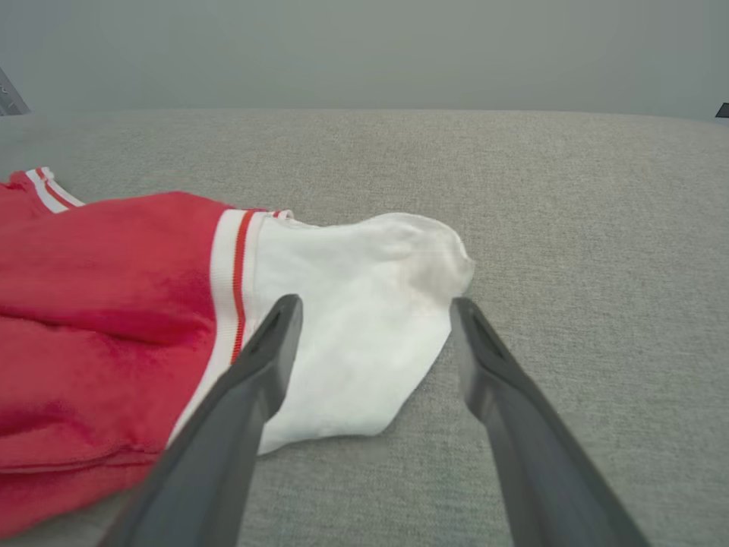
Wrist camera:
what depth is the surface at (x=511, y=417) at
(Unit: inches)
2.8 inches
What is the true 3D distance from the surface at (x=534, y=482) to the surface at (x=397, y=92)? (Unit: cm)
55.0 centimetres
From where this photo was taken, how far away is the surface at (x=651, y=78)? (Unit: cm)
45.5 centimetres
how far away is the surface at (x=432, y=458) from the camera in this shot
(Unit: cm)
13.9 centimetres
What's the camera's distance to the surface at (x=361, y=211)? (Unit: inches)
9.1 inches
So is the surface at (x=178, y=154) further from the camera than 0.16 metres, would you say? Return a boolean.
true
